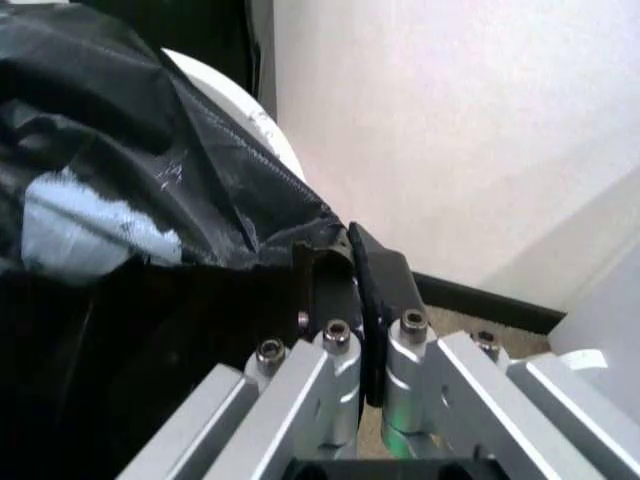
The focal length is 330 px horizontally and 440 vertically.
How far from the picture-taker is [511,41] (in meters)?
0.363

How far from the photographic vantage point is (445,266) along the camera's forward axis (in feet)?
1.860

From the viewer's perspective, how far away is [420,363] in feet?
0.280

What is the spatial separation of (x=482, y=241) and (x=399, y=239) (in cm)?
13.3

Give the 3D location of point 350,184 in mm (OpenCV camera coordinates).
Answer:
(51, -64, 492)

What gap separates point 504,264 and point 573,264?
108 millimetres

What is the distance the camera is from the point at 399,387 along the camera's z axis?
0.089 metres

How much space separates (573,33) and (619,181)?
0.644 feet

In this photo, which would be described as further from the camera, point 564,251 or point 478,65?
point 564,251

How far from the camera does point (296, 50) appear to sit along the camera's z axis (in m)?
0.394

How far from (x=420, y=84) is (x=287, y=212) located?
33.2 centimetres

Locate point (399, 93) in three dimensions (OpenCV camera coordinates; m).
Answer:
(0.104, -0.140, 0.409)

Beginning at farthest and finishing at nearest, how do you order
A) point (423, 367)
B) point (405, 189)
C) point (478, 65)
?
point (405, 189), point (478, 65), point (423, 367)

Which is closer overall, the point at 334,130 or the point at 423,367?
the point at 423,367

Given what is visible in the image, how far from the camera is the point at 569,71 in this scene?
0.374 metres

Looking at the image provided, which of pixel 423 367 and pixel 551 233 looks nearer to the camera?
pixel 423 367

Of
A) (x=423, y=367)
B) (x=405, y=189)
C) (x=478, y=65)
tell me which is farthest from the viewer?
(x=405, y=189)

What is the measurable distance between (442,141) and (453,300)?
26.4cm

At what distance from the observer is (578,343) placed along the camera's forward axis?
1.794 feet

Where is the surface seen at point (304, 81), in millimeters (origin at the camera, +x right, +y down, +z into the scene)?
(-16, -152, 413)

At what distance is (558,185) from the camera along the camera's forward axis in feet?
1.497

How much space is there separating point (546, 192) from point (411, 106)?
229 millimetres

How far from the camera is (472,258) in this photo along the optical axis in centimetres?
55.0
